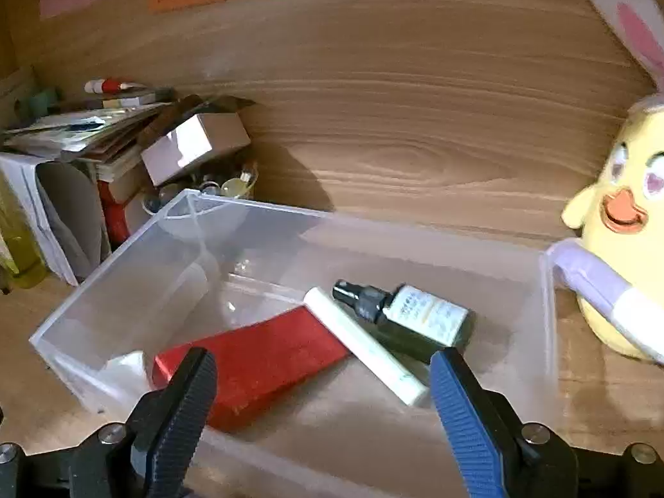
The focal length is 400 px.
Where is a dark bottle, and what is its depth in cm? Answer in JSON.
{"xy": [418, 324], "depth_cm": 22.1}
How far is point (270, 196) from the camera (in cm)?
39.9
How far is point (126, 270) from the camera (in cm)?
23.9
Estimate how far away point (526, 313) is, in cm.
21.8
